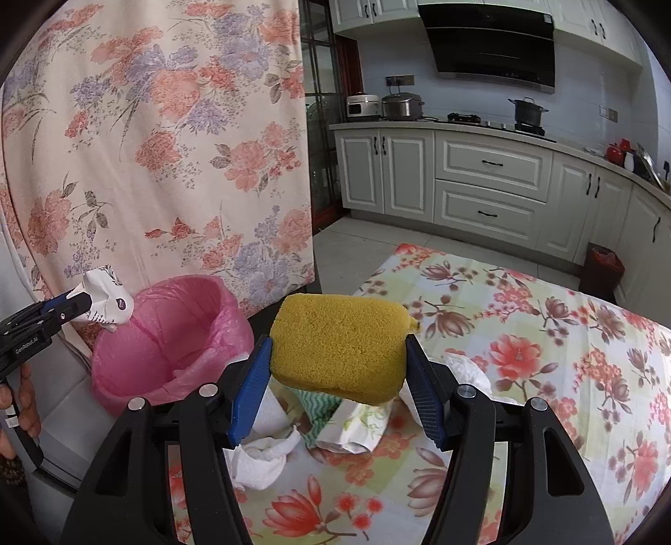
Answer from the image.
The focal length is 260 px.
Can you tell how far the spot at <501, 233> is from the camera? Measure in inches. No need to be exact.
54
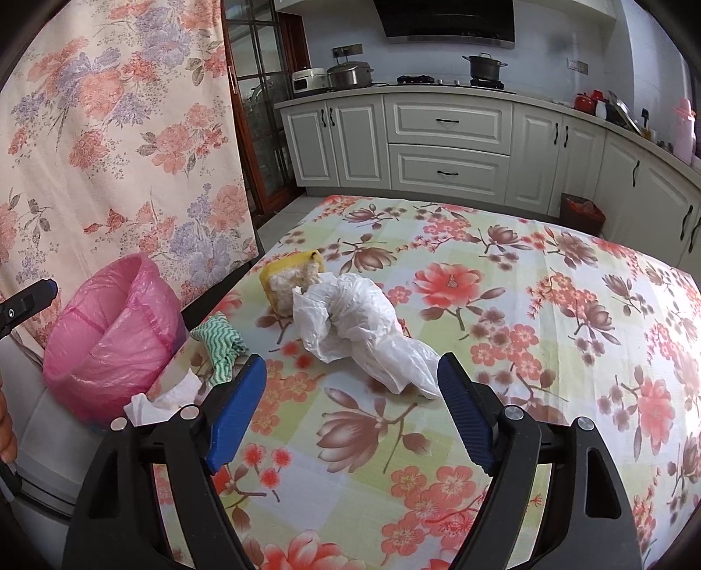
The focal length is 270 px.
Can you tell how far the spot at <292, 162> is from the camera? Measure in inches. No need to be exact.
72
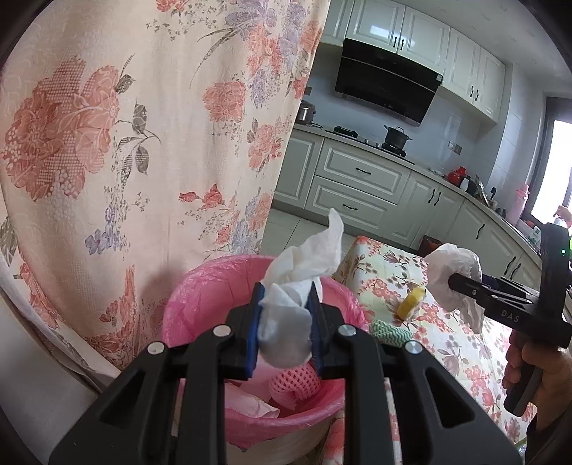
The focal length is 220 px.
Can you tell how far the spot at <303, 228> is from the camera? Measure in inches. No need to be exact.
72
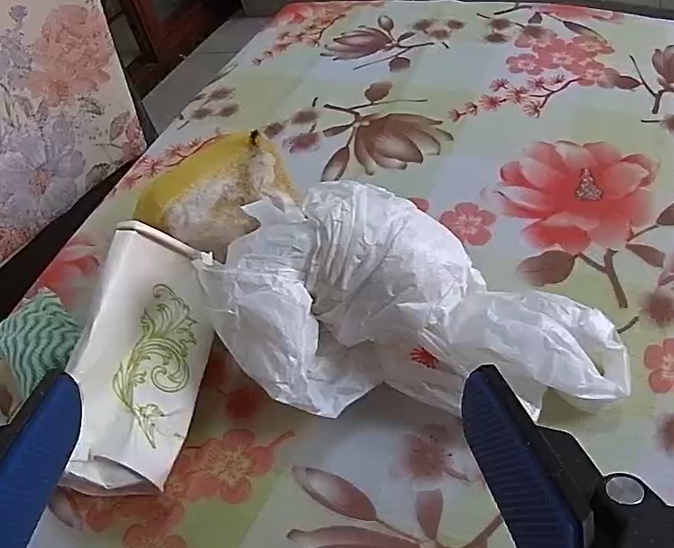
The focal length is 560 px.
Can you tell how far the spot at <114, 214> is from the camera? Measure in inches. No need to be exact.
12
